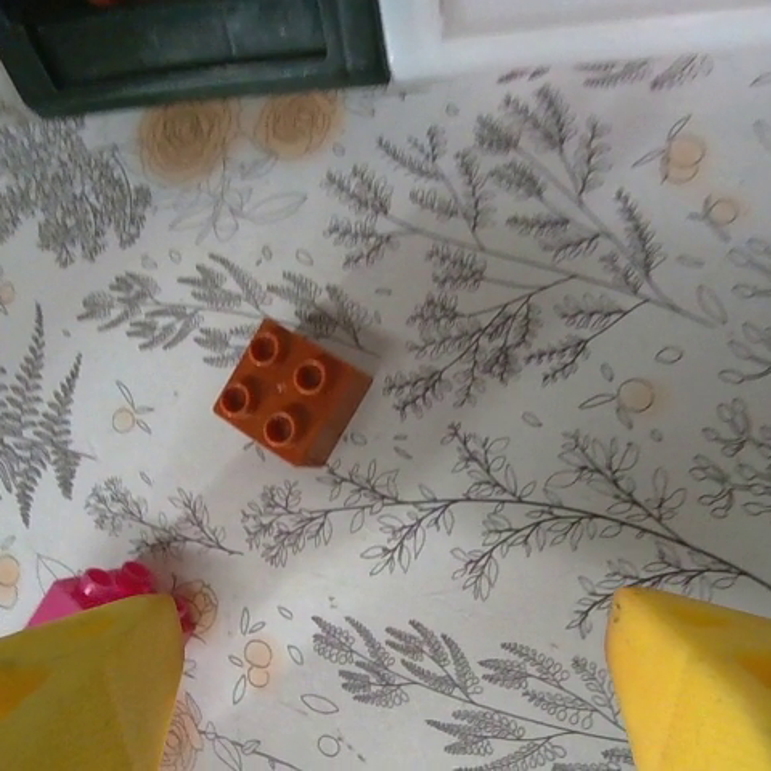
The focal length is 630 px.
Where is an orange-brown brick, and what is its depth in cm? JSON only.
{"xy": [291, 394], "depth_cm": 17.2}
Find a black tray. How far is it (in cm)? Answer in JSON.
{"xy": [77, 57], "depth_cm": 18.4}
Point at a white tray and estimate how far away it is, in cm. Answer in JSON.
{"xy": [437, 39], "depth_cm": 15.7}
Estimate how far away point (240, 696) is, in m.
0.184
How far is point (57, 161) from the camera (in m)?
0.233
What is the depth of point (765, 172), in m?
0.166
